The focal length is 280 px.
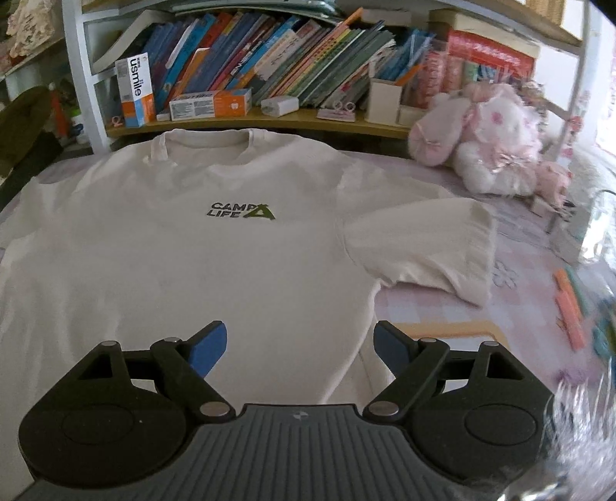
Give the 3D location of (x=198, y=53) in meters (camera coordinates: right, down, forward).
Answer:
(-0.183, -0.372, 0.408)

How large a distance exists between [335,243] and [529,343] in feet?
0.72

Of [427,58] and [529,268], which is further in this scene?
[427,58]

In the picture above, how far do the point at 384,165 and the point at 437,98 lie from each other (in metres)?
0.15

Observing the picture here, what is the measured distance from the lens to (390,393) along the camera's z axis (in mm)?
61

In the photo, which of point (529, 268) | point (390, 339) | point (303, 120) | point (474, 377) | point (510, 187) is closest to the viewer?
point (474, 377)

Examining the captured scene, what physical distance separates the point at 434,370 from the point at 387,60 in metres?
0.51

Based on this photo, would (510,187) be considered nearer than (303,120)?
Yes

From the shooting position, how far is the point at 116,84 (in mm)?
455

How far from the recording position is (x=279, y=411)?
0.06 m

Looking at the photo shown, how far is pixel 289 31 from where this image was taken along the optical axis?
381 millimetres

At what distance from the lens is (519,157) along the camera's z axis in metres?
0.32

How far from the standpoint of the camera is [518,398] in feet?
0.16

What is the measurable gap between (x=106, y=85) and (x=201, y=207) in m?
0.43

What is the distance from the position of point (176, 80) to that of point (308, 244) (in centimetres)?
44.5

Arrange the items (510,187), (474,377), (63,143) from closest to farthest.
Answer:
(474,377) → (510,187) → (63,143)

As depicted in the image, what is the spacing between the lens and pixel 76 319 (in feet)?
0.68

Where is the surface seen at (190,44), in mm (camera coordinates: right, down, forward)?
(-199, -392, 397)

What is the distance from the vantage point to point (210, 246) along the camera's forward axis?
0.28 metres

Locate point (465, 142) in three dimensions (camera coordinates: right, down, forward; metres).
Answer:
(0.246, -0.170, 0.349)

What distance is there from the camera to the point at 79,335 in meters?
0.20

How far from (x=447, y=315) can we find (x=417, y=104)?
384 mm
